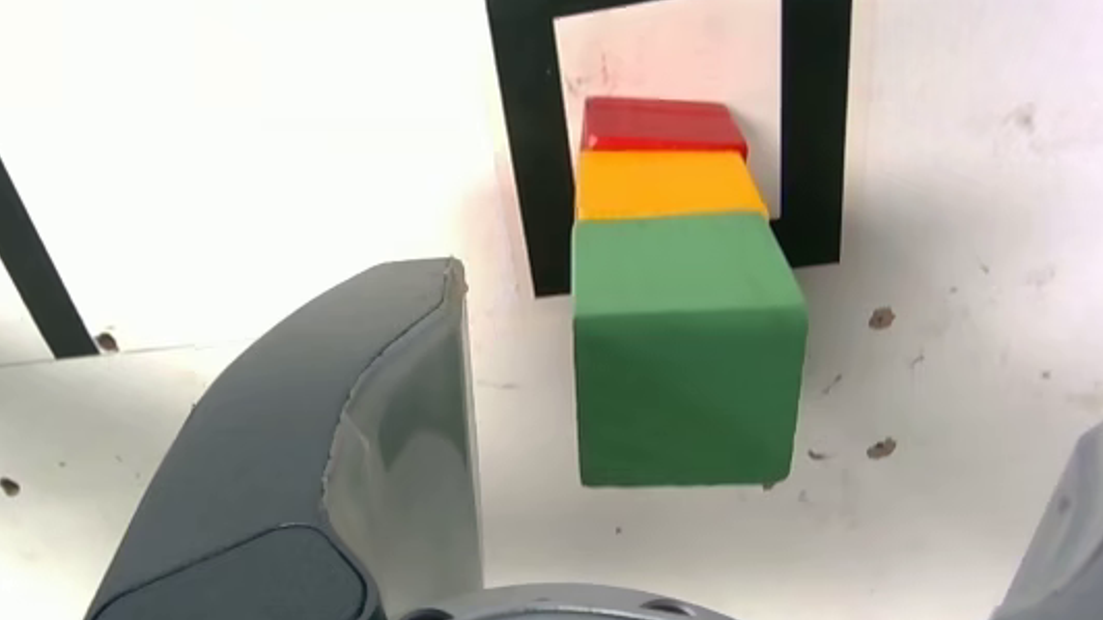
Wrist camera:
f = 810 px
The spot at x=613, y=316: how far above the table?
Roughly 11.6 cm.
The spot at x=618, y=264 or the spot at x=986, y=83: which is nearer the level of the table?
The spot at x=986, y=83.
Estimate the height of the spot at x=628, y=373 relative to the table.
Roughly 11.7 cm.
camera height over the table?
Roughly 24.2 cm.
